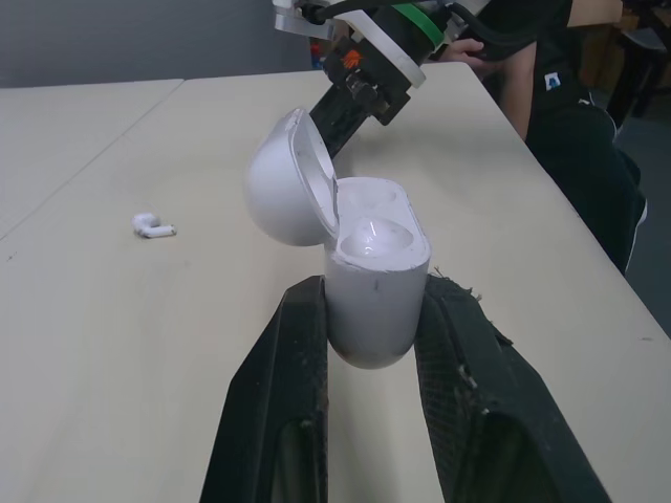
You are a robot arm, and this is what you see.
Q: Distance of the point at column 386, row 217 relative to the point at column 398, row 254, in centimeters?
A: Roughly 1.2 cm in a straight line.
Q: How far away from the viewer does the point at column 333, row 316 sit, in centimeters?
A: Looks like 8.3 cm.
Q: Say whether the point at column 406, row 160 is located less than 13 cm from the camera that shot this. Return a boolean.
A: False
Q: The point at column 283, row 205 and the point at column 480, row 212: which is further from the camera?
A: The point at column 480, row 212, it's more distant.
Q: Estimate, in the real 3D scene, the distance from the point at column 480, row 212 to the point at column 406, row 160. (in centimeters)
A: Somewhere around 7.9 cm.
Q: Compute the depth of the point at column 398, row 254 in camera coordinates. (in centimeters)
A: I'd say 7.7 cm.
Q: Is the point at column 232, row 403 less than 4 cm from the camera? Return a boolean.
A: False
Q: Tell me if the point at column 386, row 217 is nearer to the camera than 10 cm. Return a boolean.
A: True
